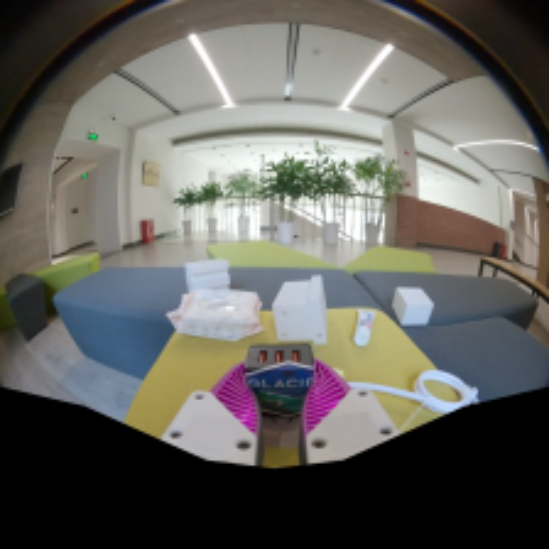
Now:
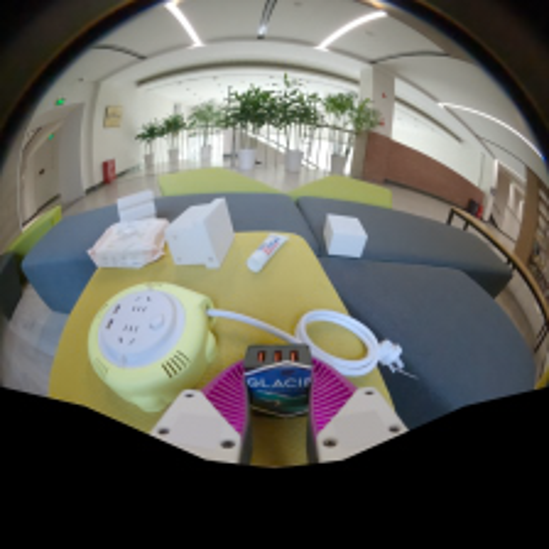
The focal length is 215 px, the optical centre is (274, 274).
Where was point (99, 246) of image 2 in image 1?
[184, 311]
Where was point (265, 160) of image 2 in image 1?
[303, 234]
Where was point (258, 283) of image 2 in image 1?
[367, 355]
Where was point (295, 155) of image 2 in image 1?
[332, 228]
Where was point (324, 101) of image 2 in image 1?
[354, 168]
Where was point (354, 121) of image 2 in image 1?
[383, 186]
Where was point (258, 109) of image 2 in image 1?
[294, 179]
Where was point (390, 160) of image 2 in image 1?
[420, 222]
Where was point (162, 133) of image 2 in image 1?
[200, 200]
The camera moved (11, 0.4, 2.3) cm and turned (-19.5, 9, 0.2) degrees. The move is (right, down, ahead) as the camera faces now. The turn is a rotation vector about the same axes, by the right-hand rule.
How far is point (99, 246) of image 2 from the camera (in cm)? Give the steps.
Same point in image 1: (184, 311)
Lens distortion: too large to triangulate
Depth by eye ≈ 27.6 cm
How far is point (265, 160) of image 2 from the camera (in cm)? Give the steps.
Same point in image 1: (303, 234)
Lens distortion: too large to triangulate
Depth by eye ≈ 426.4 cm
